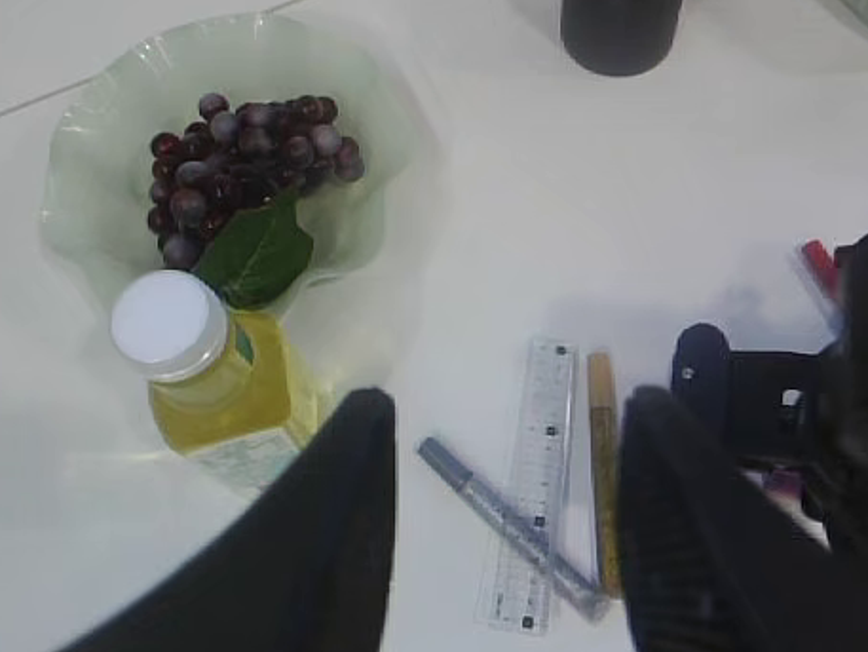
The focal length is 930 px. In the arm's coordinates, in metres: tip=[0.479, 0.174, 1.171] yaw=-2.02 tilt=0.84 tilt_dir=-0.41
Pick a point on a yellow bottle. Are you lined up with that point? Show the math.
Yellow bottle: at (204, 381)
Going straight down, the gripper lands at: (524, 632)
Offset right in the image ≈ -0.127 m
Offset up in the image ≈ 0.081 m
Image right, in the arm's axes = (cos(yaw), sin(yaw)) = (cos(-2.02), sin(-2.02)) = (-0.434, -0.901)
Image up, in the arm's axes = (-sin(yaw), cos(yaw)) = (0.901, -0.434)
Move = offset right × image right + offset up × image up = -0.127 × (-0.434, -0.901) + 0.081 × (0.901, -0.434) = (0.128, 0.079) m
Goal = tip + move = (0.479, 0.174) + (0.128, 0.079) = (0.607, 0.253) m
Distance to move = √(0.128² + 0.079²) = 0.150 m
Lined up (within 0.02 m)? 0.150 ≥ 0.02, so no
